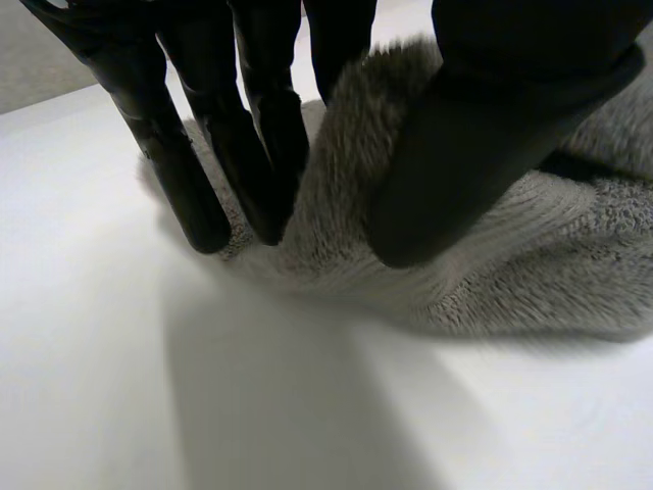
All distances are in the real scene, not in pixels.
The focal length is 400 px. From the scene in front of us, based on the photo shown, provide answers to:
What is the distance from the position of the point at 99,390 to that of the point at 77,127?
0.382 m

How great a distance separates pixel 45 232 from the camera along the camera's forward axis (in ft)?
1.008

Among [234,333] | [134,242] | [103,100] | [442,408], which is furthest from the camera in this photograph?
[103,100]

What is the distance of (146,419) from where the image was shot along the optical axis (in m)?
0.194

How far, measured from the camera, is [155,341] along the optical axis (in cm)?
22.5

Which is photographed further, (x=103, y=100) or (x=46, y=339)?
(x=103, y=100)

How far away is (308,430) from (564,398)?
0.113 m

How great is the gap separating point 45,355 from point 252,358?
0.125 meters

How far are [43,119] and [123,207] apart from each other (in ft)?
1.061

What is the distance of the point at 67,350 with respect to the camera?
0.229 metres

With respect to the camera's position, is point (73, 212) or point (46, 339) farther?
point (73, 212)

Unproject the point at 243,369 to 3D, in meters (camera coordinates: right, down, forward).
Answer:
(-0.043, 0.062, 0.205)

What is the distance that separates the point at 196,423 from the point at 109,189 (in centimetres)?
23.6

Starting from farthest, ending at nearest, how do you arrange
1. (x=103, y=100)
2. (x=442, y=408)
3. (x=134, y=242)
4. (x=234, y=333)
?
(x=103, y=100)
(x=134, y=242)
(x=234, y=333)
(x=442, y=408)

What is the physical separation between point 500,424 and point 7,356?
0.866 feet

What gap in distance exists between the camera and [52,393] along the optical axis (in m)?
0.211

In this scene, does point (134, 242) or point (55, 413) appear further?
point (134, 242)

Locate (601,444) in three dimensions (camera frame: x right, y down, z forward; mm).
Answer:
(109, 78, 158)

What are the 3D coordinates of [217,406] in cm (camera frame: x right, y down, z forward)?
(-5.3, 7.7, 19.3)

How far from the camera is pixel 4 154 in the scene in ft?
1.454

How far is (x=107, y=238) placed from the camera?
0.292 m

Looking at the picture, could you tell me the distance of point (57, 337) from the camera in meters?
0.237

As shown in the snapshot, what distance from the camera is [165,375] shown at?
0.685 feet
